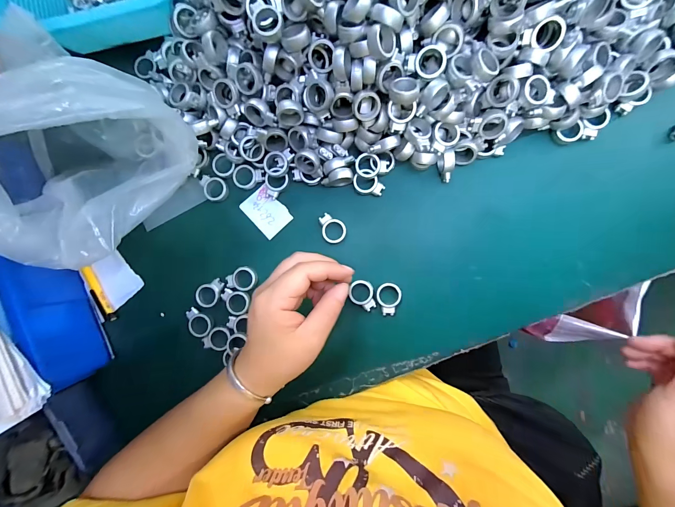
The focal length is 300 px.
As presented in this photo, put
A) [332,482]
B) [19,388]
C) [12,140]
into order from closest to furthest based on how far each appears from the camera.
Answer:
[332,482] → [19,388] → [12,140]

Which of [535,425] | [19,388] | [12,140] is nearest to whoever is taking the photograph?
[19,388]

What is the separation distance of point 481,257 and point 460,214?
5.1cm

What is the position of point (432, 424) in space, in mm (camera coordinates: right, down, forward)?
(75, 135, 236)

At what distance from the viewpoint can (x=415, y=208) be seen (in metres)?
0.326

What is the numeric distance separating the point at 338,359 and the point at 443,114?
0.267m

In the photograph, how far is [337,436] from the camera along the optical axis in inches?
9.15

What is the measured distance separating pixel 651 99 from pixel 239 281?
46.0cm

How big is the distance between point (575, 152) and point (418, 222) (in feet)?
0.574

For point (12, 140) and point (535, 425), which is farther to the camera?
point (535, 425)

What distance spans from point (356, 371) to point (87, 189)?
13.10 inches

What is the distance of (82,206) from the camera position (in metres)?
0.274

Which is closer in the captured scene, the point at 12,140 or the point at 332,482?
the point at 332,482

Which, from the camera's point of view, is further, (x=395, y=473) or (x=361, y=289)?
(x=361, y=289)

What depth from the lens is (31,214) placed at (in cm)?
26.1

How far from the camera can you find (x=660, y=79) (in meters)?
0.287

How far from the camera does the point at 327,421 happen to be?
9.78 inches

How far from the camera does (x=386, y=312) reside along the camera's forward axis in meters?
0.317

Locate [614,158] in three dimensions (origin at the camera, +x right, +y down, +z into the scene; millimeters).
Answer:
(285, -97, 307)

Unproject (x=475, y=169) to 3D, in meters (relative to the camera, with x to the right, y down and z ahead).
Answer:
(0.145, -0.088, 0.312)

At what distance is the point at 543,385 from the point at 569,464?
2.355 feet

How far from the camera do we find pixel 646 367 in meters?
0.302

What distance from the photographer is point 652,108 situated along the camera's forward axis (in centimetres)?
29.7
